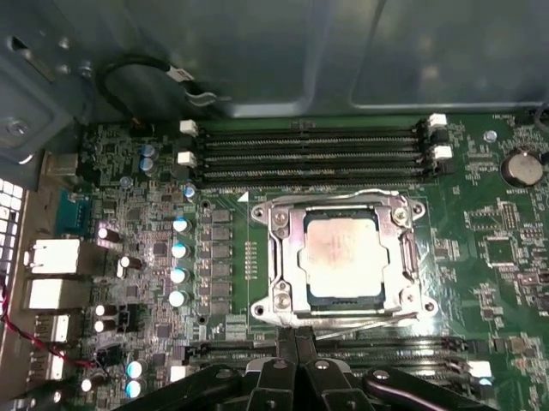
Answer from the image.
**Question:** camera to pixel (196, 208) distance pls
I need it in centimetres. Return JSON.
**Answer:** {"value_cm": 20.7}

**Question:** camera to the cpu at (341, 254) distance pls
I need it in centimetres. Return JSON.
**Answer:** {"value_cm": 19.0}

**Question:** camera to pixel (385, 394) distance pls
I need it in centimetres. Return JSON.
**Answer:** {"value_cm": 10.1}

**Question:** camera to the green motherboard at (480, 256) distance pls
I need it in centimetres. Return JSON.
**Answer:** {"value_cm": 19.7}

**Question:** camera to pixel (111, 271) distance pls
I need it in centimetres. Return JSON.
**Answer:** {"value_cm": 19.8}

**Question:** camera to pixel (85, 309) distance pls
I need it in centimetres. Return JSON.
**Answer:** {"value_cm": 19.1}

